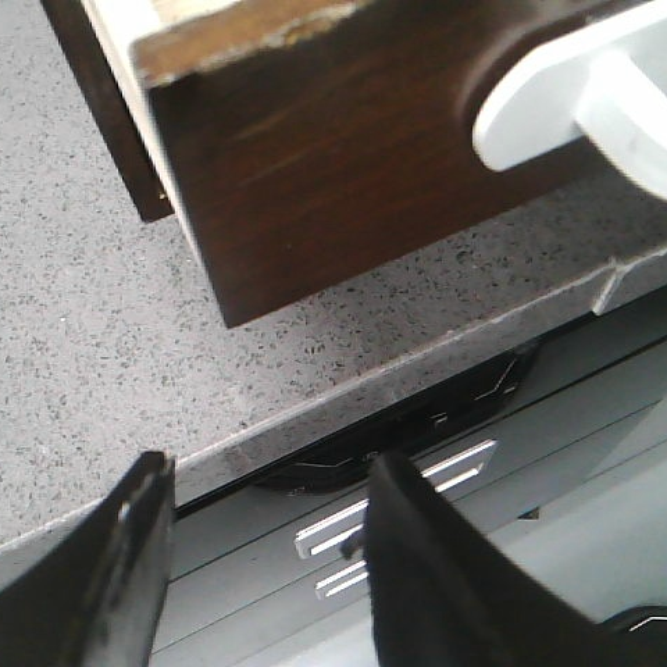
<question>How far am I from the white curved handle, measured at the fingertips?</question>
<answer>0.088 metres.</answer>
